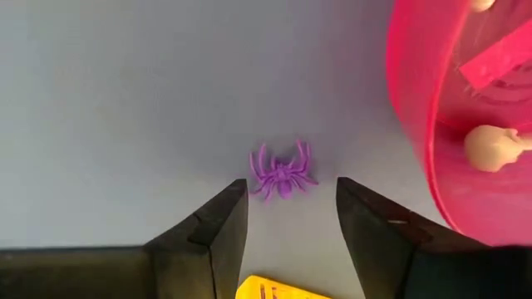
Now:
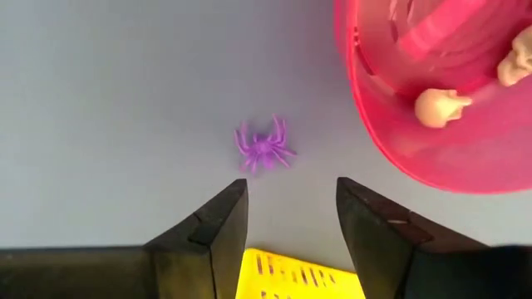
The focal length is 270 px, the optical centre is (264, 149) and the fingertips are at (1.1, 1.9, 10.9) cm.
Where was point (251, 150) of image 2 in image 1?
[267, 176]
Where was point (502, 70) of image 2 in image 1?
out of view
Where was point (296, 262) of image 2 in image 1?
[302, 293]
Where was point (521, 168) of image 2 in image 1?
out of view
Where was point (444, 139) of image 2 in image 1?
[494, 184]
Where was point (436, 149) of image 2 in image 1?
[485, 194]
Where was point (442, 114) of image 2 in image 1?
[498, 156]
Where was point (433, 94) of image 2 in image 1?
[489, 132]
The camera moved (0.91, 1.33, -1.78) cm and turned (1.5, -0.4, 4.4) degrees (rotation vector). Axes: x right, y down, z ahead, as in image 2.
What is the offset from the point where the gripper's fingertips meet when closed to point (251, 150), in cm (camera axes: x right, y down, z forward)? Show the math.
Same point in image 1: (267, 176)
Lens distortion: small
Corrected for the turn = (267, 176) rotated by (-1.5, 0.4, -4.4) degrees = (271, 183)
Parallax in y = 183 − 150 = 33 px
Pixels from centre = 183 − 149 = 34 px
Depth = (focal length × move down − pixels from centre × move ahead) ÷ parallax = (270 × 1.33 − 34 × (-1.78)) ÷ 33 = (359.1 − (-60.52)) ÷ 33 = 419.62 ÷ 33 = 12.7 cm
Right of the camera = (x − centre x) × depth ÷ focal length = (251 − 264) × 12.7 ÷ 270 = -0.6 cm
Down from the camera = (y − centre y) × depth ÷ focal length = (150 − 149) × 12.7 ÷ 270 = 0.0 cm
From the fingertips = (right, down, depth) − fingertips = (-0.6, 0.0, 12.7) − (1.1, 1.9, 10.9) = (-1.7, -1.9, 1.8) cm
Between the fingers? no
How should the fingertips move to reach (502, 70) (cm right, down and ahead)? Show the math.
Same point in image 1: out of view, so can't triangulate
Estimated depth ≈ 10.9 cm
Right of the camera = (x − centre x) × depth ÷ focal length = (502 − 264) × 10.9 ÷ 270 = 9.6 cm
Down from the camera = (y − centre y) × depth ÷ focal length = (70 − 149) × 10.9 ÷ 270 = -3.2 cm
From the fingertips = (right, down, depth) − fingertips = (9.6, -3.2, 10.9) − (1.1, 1.9, 10.9) = (8.5, -5.1, 0.0) cm
Between the fingers? no
